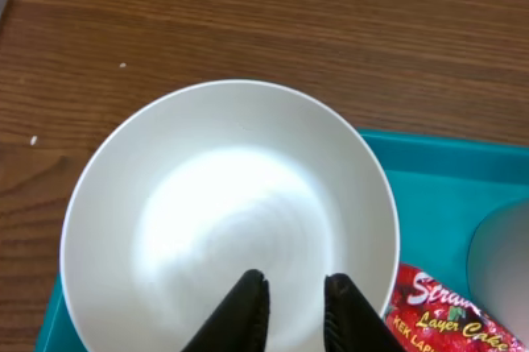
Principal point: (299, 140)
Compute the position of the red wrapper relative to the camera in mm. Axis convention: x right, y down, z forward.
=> 61, 79, 171
